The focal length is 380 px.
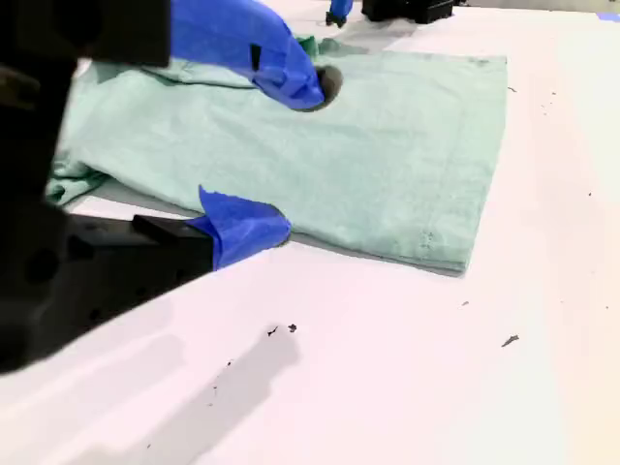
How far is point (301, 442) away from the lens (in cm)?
17.8

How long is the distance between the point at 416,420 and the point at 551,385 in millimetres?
72

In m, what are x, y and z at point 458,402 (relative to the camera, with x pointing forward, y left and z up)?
(0.187, -0.072, -0.081)

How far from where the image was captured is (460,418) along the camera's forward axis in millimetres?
182

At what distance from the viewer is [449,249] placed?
0.241m

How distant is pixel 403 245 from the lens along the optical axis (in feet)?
0.811

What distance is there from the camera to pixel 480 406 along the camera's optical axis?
185 millimetres

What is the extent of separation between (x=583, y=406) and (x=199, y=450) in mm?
185

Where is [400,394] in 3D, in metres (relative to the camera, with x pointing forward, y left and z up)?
(0.191, -0.044, -0.079)

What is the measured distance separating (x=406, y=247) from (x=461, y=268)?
0.036 metres

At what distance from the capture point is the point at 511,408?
0.184 m

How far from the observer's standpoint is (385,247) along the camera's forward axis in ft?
0.815

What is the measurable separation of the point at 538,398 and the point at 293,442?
0.399 ft

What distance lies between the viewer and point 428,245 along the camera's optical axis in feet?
0.803

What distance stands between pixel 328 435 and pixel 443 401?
5.9 centimetres

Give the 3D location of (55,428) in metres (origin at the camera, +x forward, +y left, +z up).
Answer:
(0.189, 0.129, -0.096)

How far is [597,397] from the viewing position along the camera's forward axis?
7.29 inches
